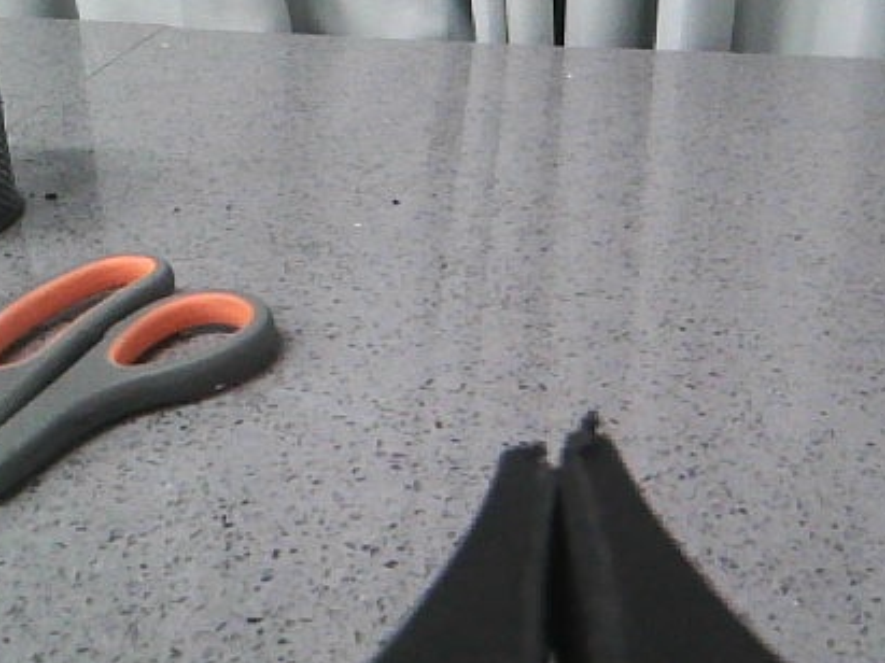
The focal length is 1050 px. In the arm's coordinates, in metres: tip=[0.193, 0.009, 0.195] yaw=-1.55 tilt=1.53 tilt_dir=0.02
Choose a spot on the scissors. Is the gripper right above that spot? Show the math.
Scissors: at (59, 364)
Where the gripper would land: below the picture
Error right in the picture ≈ -0.133 m
Error up in the picture ≈ 0.151 m
Picture right, in the arm's axes = (cos(yaw), sin(yaw)) = (cos(-1.55), sin(-1.55)) = (0.021, -1.000)
Picture up, in the arm's axes = (-sin(yaw), cos(yaw)) = (1.000, 0.021)
Move = error right · picture right + error up · picture up = -0.133 · (0.021, -1.000) + 0.151 · (1.000, 0.021) = (0.148, 0.136) m
Goal = tip + move = (0.193, 0.009) + (0.148, 0.136) = (0.341, 0.145) m
Distance to move = √(0.148² + 0.136²) = 0.201 m
Lined up (within 0.02 m)? 0.201 ≥ 0.02, so no
